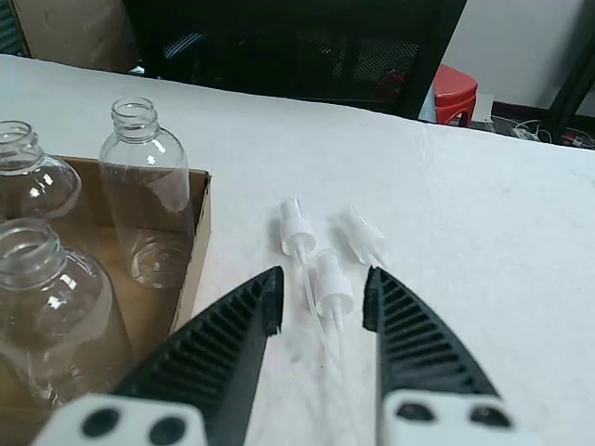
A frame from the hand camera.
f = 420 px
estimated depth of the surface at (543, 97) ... 183.4 centimetres.
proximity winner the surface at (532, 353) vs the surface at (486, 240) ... The surface at (532, 353).
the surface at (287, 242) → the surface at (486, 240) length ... 17.0 centimetres.
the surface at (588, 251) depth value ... 35.6 centimetres.
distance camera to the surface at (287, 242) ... 31.0 centimetres.
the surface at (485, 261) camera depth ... 33.3 centimetres.
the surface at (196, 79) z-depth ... 70.0 centimetres.
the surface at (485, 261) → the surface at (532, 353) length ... 8.0 centimetres.
